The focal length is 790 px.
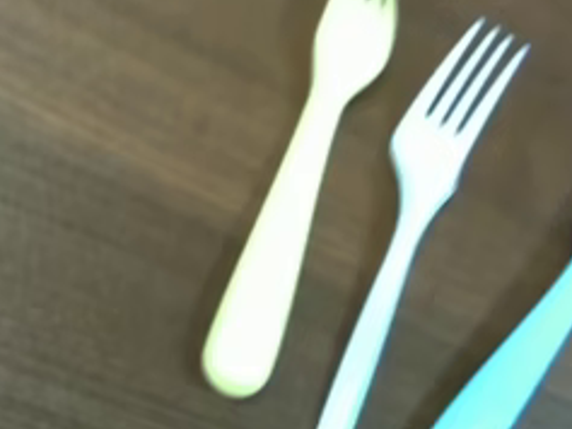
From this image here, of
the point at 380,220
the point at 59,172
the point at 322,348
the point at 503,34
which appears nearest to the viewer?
the point at 59,172

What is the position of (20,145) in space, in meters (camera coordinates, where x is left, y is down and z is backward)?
(0.078, -0.021, -0.224)

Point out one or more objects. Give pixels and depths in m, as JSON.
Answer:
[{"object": "blue fork", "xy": [549, 328], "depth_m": 0.282}, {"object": "yellow fork", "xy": [293, 184], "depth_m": 0.255}, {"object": "slim white fork", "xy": [401, 254], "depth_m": 0.269}]

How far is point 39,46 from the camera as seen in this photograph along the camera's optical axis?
0.234 meters

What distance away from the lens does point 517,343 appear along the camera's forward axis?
27.6cm

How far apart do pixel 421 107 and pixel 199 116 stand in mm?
79

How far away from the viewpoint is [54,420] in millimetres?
209

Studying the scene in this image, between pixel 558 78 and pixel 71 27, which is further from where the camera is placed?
pixel 558 78

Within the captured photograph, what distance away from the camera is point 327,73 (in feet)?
0.882

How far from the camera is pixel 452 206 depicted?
0.937 ft

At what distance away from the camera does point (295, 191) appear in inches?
10.01

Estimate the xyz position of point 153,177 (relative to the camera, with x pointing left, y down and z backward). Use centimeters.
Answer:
(4.1, -1.1, -24.0)

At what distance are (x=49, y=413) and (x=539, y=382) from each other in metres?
0.167

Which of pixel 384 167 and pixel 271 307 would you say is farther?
pixel 384 167

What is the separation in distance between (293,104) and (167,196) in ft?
0.182

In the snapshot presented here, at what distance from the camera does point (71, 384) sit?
213 mm

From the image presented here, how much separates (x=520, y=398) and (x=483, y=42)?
12.6 centimetres

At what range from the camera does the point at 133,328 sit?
22.6 centimetres
